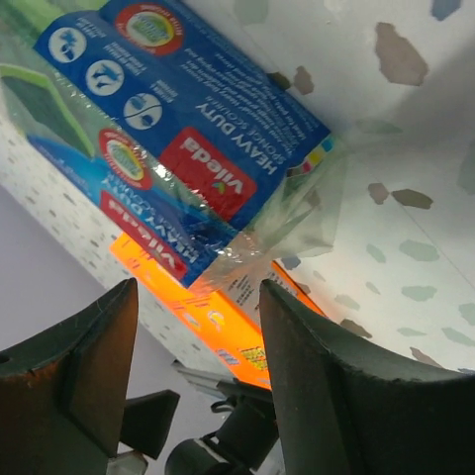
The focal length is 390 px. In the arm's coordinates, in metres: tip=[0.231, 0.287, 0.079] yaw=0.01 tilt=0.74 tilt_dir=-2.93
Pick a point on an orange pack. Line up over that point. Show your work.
Orange pack: at (224, 317)
Where the gripper would land: (215, 273)
Gap right in the image ≈ -0.004 m
Gap up in the image ≈ -0.086 m
Image right, in the arm's axes = (cos(yaw), sin(yaw)) = (cos(0.01), sin(0.01)) = (1.000, 0.010)
Image up, in the arm's axes = (-sin(yaw), cos(yaw)) = (-0.010, 1.000)
Move = gap right * image right + gap up * image up = -0.004 * (1.000, 0.010) + (-0.086) * (-0.010, 1.000) = (-0.003, -0.086) m
Target = tip + move = (0.231, 0.287) + (-0.003, -0.086) = (0.228, 0.201) m
Length of the move = sqrt((-0.003)^2 + (-0.086)^2) = 0.086 m
Lined up to begin with (within 0.02 m)? 0.086 >= 0.02, so no
